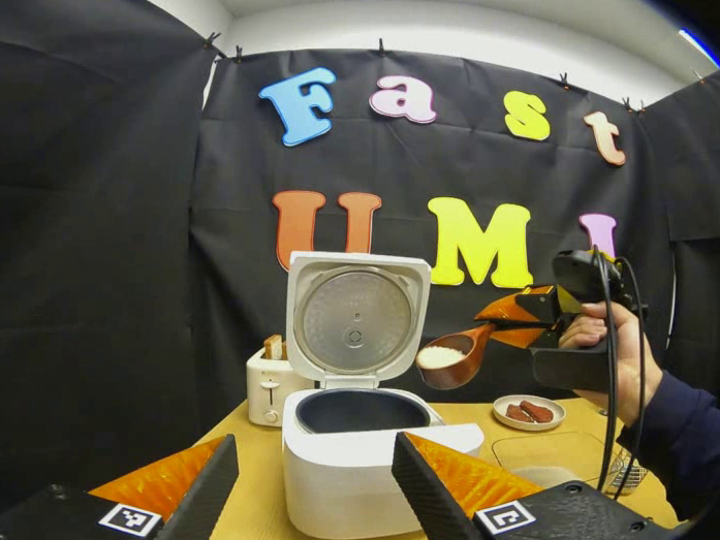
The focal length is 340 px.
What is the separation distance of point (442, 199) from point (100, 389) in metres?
1.067

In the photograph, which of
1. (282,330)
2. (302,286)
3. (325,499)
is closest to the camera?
(325,499)

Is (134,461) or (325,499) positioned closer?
(325,499)

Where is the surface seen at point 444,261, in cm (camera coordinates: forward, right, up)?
(90.4, 23.8, 2.9)

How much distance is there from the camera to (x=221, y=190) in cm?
87.8

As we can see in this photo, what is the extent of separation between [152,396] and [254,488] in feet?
1.653

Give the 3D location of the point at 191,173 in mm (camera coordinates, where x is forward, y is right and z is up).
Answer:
(836, -479, 330)

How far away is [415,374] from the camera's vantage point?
0.865 m

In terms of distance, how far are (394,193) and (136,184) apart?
0.697m

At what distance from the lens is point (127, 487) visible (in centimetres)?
6.5

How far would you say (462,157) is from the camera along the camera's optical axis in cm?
92.6

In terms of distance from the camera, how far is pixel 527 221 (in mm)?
905

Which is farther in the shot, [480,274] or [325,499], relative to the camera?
[480,274]

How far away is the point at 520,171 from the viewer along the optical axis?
2.981ft

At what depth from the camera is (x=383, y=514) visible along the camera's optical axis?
25.7cm

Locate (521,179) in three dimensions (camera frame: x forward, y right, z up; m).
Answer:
(0.910, 0.506, 0.327)

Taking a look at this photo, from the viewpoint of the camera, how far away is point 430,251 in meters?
0.909

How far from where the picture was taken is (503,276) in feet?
2.943

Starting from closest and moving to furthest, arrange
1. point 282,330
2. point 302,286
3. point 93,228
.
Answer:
point 302,286
point 93,228
point 282,330

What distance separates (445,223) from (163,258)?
78.0cm

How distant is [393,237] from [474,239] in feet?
0.780

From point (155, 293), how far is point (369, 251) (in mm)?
588

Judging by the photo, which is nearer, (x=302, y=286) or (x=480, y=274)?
(x=302, y=286)
